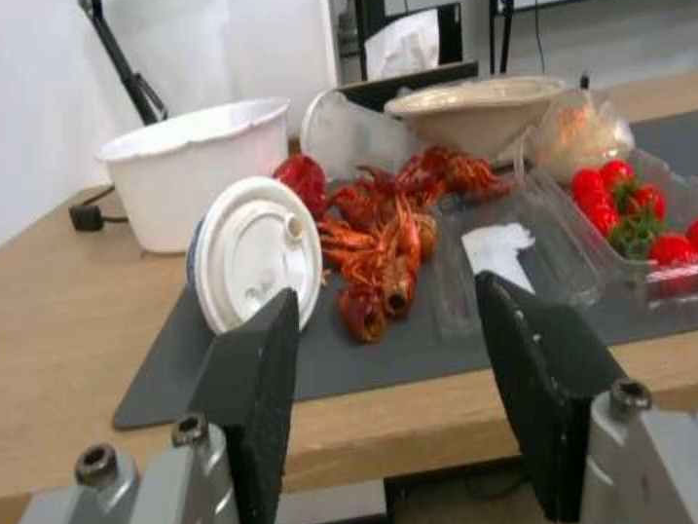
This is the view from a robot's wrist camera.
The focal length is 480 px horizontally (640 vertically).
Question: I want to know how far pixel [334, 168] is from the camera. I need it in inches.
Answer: about 23.2in

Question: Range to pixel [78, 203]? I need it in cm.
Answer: about 80.8cm

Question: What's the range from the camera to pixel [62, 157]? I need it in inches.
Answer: about 33.6in

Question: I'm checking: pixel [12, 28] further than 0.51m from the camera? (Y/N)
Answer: Y

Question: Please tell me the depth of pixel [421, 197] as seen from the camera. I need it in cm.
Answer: about 47.3cm

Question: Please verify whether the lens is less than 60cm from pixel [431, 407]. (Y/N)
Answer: Y

